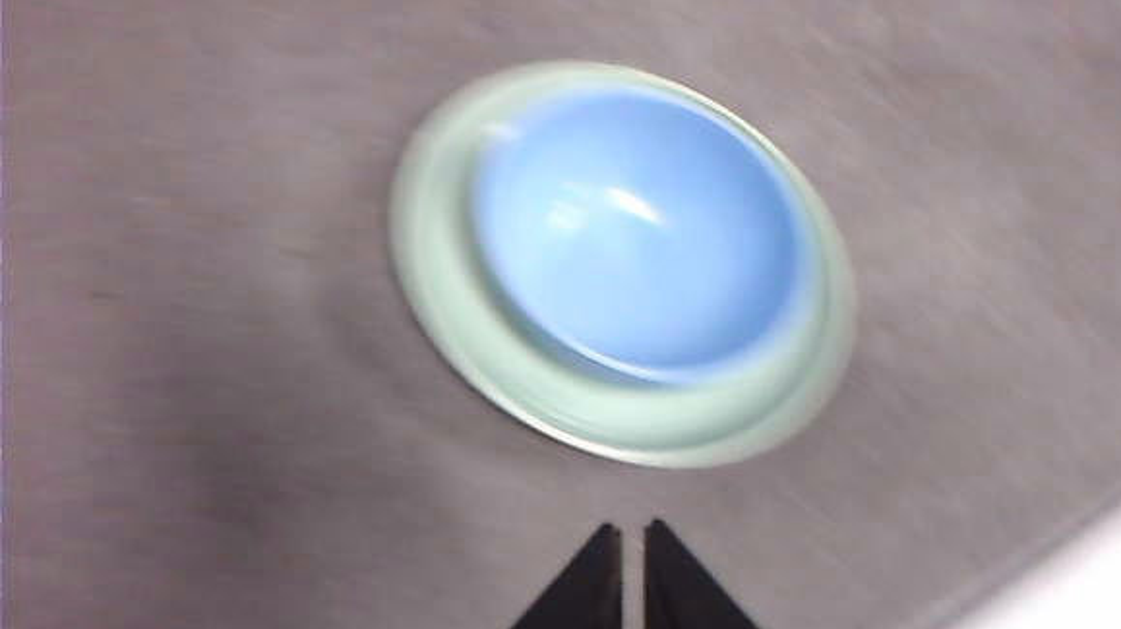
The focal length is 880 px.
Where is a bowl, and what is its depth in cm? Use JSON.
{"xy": [639, 229], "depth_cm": 41.2}
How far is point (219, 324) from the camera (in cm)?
34.9
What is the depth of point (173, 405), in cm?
33.1
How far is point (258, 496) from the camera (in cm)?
32.4
